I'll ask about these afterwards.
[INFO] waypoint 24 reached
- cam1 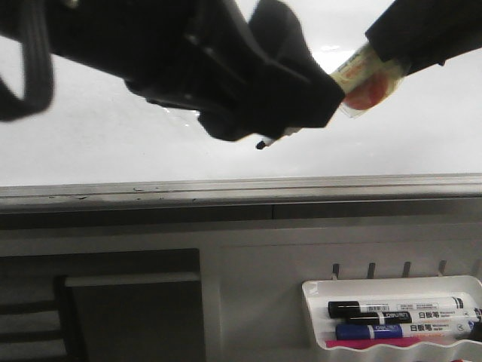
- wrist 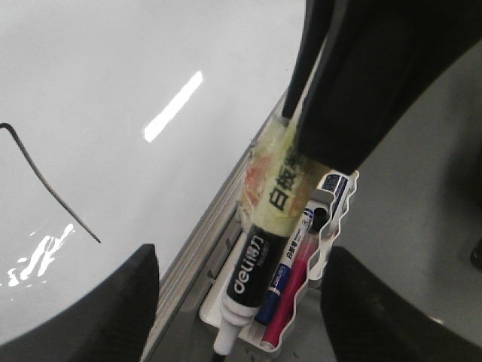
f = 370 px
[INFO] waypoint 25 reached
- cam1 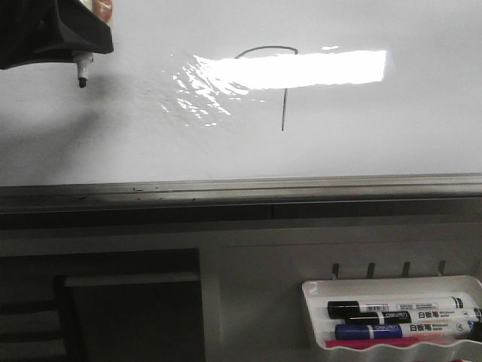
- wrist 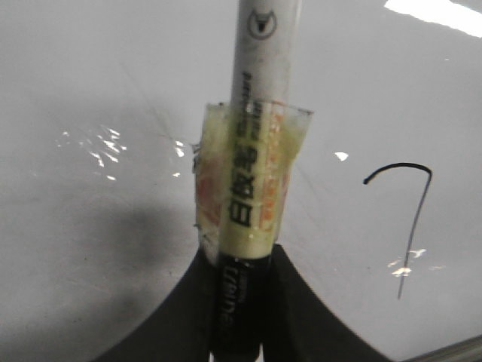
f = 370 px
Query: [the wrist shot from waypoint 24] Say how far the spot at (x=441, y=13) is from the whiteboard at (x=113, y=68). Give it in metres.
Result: 0.213
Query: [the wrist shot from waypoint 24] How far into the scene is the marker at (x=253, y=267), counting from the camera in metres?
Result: 0.098
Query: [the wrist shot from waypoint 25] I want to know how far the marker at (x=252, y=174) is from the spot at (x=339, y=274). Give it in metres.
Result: 0.152
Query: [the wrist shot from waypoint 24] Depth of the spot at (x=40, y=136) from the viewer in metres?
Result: 0.210
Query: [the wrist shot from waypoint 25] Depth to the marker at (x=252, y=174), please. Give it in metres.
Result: 0.084
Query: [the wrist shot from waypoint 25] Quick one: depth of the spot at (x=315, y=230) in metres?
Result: 0.201
